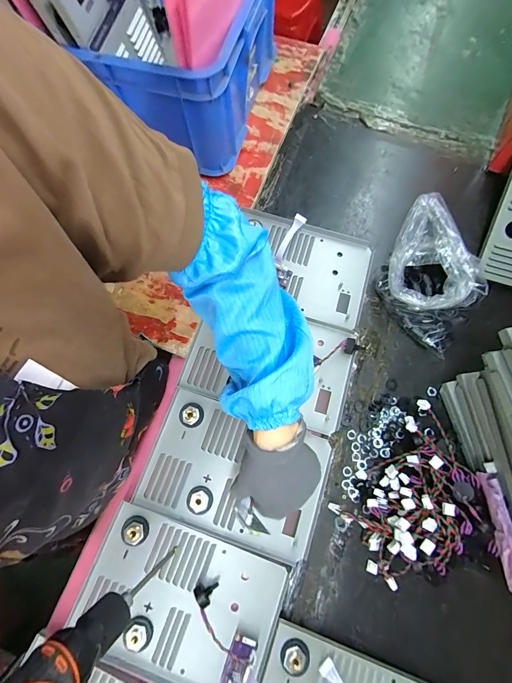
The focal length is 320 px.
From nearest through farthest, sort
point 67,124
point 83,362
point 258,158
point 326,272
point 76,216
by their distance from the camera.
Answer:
point 67,124
point 76,216
point 83,362
point 326,272
point 258,158

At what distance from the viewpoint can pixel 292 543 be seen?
469 mm

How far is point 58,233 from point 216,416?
1.290 feet

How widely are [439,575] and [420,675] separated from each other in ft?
0.42

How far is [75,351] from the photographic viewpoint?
225mm

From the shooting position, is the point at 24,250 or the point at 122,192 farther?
the point at 122,192

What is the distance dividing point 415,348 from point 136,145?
52.6 cm

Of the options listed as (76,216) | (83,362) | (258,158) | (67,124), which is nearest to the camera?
(67,124)

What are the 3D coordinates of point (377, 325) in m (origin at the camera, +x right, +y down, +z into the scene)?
(0.219, -0.030, 0.580)

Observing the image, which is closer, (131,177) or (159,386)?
(131,177)

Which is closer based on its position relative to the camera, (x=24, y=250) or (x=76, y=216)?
(x=24, y=250)

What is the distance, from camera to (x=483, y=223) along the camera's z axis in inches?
23.88

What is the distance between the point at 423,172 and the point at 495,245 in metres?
0.22

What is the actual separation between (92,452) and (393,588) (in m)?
0.43

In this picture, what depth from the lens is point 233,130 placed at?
2.037ft

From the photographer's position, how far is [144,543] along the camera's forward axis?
47.0 centimetres

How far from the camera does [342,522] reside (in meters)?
0.48

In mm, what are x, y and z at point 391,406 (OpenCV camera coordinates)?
(222, 106, 527)

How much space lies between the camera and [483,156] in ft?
2.25

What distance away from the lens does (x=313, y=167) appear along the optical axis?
0.69m

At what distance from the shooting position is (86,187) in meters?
0.18

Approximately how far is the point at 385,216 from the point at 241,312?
0.49 m

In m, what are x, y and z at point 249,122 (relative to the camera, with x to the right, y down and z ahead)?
(-0.014, -0.476, 0.702)
